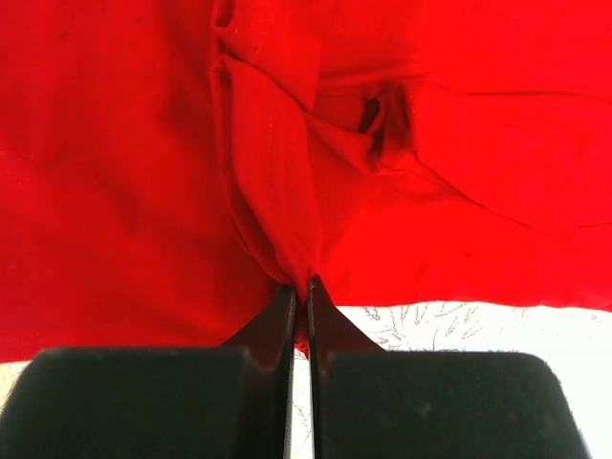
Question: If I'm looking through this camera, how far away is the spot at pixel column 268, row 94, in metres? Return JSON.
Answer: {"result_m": 0.143}

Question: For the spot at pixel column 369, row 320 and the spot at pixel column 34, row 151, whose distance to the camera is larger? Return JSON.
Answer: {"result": "spot at pixel column 369, row 320"}

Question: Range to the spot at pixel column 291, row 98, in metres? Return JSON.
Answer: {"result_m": 0.153}

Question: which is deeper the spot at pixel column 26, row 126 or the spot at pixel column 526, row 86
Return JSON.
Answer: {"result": "spot at pixel column 526, row 86"}

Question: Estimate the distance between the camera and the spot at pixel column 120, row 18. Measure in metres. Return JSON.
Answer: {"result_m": 0.140}

